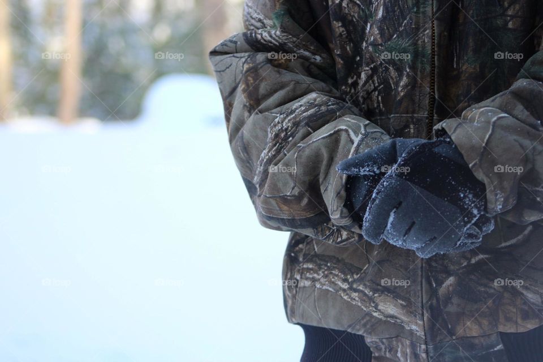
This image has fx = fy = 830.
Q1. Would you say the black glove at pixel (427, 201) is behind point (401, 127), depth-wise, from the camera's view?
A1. No.

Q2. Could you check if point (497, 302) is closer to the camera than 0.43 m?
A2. No.

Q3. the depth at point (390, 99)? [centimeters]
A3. 91.0 cm, roughly.

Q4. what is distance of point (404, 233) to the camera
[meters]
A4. 0.781 m.

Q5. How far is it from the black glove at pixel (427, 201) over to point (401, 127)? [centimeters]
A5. Close to 15.2 cm.

